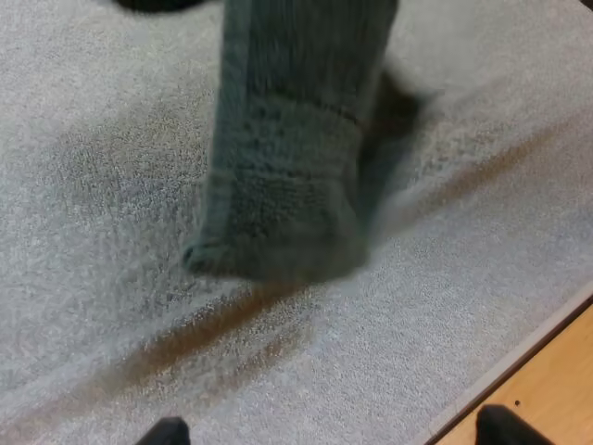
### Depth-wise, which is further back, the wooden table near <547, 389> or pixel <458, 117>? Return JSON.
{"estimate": "pixel <458, 117>"}

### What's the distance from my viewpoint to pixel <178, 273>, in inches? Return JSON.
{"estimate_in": 15.8}

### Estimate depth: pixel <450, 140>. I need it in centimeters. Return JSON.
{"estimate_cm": 50.3}

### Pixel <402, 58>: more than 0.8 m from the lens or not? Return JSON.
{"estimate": false}

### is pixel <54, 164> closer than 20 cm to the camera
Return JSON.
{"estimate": false}

